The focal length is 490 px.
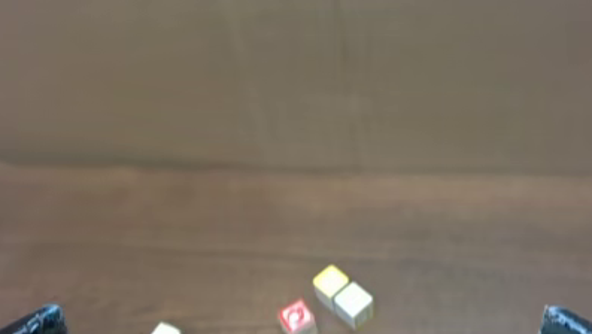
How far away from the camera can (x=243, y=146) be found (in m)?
0.744

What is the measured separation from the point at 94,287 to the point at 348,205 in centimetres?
35.4

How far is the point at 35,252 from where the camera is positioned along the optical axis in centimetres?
71.9

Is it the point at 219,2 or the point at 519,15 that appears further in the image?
the point at 219,2

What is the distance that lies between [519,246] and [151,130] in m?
0.559

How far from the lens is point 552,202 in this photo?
598 millimetres

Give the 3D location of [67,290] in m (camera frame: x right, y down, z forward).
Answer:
(-0.304, 0.164, 0.648)

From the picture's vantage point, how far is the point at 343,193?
68.7 centimetres

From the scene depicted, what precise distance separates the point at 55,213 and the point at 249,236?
0.349 meters

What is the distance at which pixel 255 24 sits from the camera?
60.7 centimetres

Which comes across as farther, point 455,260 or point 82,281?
point 82,281

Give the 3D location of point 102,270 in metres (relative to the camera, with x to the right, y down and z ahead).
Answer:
(-0.264, 0.141, 0.663)

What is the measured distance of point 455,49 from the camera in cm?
56.0

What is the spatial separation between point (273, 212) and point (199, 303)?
16.4 cm

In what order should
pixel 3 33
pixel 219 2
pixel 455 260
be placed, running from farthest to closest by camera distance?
pixel 3 33 → pixel 219 2 → pixel 455 260

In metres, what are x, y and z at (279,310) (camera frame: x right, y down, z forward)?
(-0.018, 0.164, 0.556)

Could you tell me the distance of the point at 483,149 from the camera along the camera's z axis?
0.636m

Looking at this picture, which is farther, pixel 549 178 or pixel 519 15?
pixel 549 178

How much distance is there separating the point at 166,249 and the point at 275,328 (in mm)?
212

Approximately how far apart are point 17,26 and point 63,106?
14.2 cm

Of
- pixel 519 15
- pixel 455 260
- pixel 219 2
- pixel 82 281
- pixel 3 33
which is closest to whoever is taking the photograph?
pixel 519 15

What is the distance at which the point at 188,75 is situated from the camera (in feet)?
2.253

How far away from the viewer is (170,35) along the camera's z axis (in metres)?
0.651
